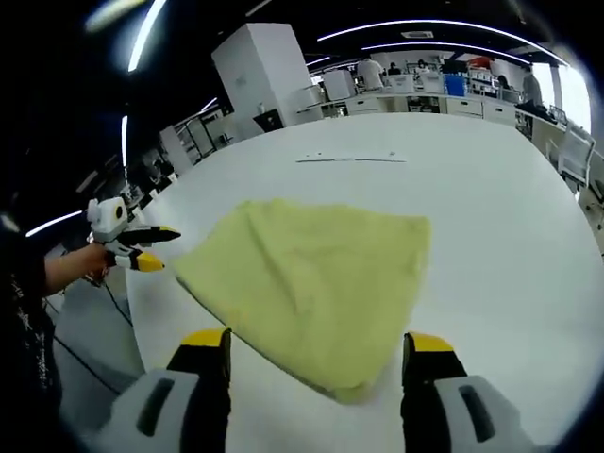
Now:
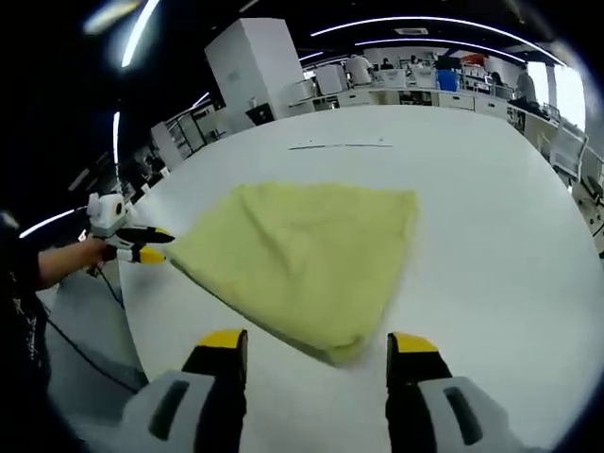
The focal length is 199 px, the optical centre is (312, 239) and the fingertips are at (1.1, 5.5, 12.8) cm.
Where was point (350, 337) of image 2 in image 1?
[359, 380]
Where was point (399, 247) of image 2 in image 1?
[410, 284]
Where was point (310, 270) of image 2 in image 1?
[318, 303]
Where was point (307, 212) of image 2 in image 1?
[314, 237]
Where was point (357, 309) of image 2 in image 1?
[366, 348]
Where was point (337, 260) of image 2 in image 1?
[345, 294]
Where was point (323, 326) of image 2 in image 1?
[331, 365]
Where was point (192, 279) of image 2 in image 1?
[198, 302]
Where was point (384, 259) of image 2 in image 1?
[393, 295]
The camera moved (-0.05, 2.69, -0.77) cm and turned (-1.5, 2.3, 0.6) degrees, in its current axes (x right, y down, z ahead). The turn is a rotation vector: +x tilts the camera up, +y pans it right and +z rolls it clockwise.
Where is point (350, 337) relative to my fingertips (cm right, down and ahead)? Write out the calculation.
Match in image 1: (359, 380)
Lens distortion: too large to triangulate
Estimated depth ≈ 13.2 cm
Right of the camera ≈ 2.8 cm
Down from the camera ≈ 7.2 cm
Offset = (right, down, depth) - fingertips = (2.8, 7.2, 13.2) - (1.1, 5.5, 12.8) = (1.7, 1.7, 0.4) cm
Between the fingers? maybe
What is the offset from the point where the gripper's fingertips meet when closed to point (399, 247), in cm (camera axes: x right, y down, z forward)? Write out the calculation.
Match in image 1: (410, 284)
Lens distortion: too large to triangulate
Estimated depth ≈ 17.7 cm
Right of the camera ≈ 8.3 cm
Down from the camera ≈ 0.7 cm
Offset = (right, down, depth) - fingertips = (8.3, 0.7, 17.7) - (1.1, 5.5, 12.8) = (7.2, -4.8, 4.9) cm
Between the fingers? no
